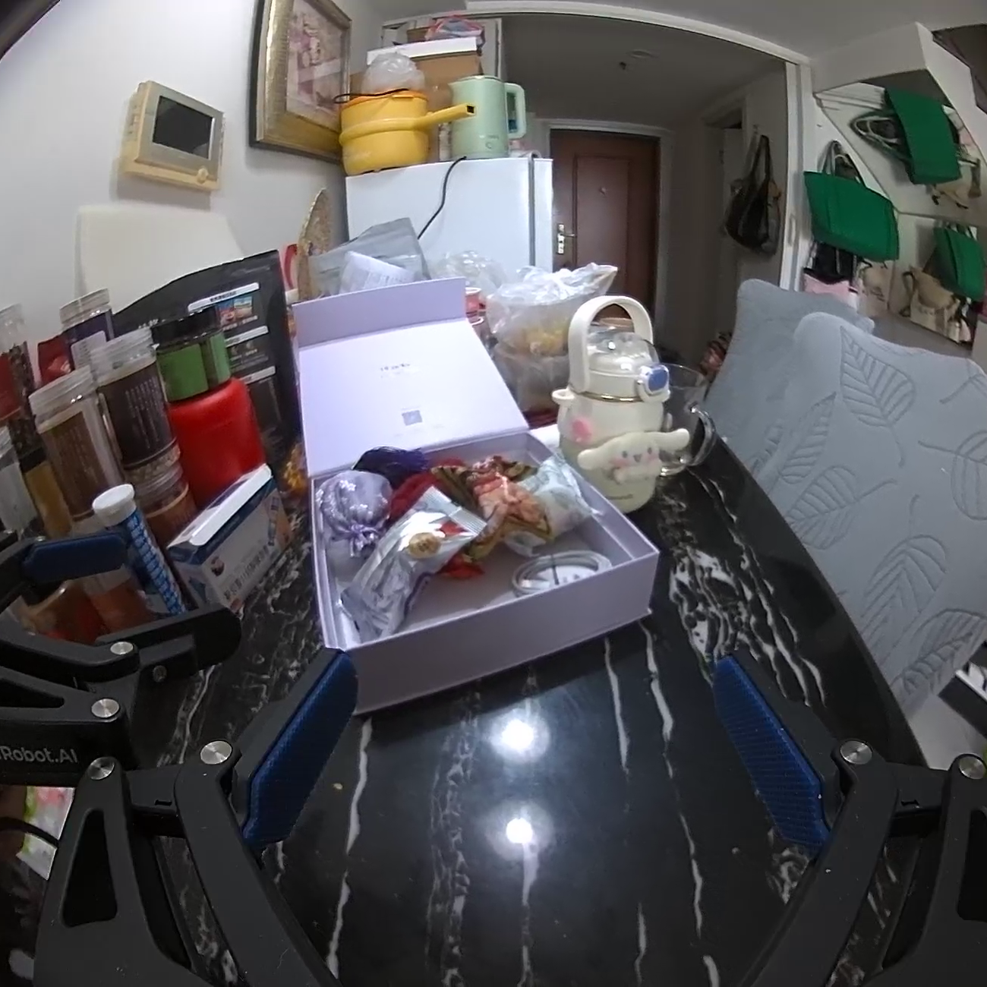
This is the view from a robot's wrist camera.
[request] Tell me how wide the cream character kettle bottle is. Tell me briefly.
[reply] Best guess: 100 mm.
[request] how far is it the box at [223, 553] to the cream character kettle bottle at [611, 402]
Tell me briefly.
[reply] About 339 mm apart.
